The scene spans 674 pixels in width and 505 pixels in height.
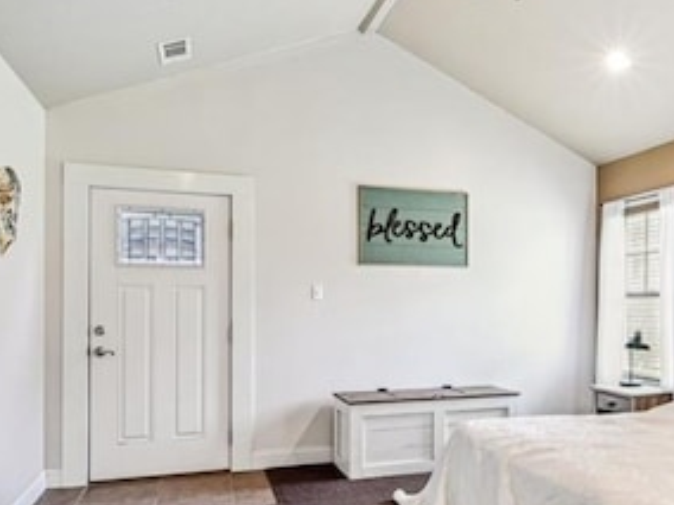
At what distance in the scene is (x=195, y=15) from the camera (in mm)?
3677

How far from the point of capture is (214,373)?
462cm

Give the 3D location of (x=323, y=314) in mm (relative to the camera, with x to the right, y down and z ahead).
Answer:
(-63, 462, 4791)

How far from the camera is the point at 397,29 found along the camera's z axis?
16.0 feet

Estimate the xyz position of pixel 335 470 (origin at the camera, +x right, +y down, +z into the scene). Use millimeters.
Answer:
(16, 1521, 4467)

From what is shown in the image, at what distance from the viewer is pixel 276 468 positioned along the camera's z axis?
459 cm

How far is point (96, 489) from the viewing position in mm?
4261

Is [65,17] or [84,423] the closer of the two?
[65,17]

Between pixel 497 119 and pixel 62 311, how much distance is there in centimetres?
345

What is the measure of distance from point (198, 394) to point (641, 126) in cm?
367

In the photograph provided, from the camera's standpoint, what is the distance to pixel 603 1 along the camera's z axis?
11.4 ft

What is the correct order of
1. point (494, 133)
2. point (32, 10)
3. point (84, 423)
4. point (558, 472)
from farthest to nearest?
point (494, 133) → point (84, 423) → point (32, 10) → point (558, 472)

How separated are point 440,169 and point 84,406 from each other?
3.00m

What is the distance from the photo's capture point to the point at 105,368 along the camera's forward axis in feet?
14.6

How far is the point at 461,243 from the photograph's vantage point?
504cm

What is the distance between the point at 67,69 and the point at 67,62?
112 millimetres

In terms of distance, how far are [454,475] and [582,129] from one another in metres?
3.09

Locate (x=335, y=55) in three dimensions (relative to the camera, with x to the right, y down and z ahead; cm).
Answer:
(3, -144, 497)

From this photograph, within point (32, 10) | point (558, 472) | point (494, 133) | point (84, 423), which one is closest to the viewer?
point (558, 472)

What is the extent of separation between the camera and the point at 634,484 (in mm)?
1989

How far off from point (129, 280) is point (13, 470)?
136 centimetres

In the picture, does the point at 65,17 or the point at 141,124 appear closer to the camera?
the point at 65,17
